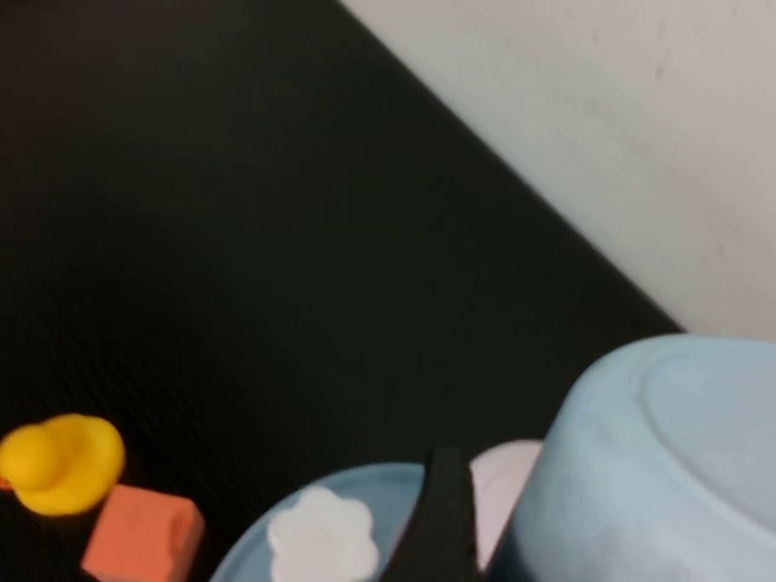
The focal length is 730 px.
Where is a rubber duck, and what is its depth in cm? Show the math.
Position in the image: (61, 463)
Endpoints: (62, 415), (62, 514)
Apparent size = 514 - 415 = 99 px
Physical size ≈ 4.8 cm
Distance = focal length · physical size / apparent size = 730 · 4.8 / 99 = 35.4 cm
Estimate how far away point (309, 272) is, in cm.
44.6
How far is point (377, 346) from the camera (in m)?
0.42
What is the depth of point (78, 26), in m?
0.54
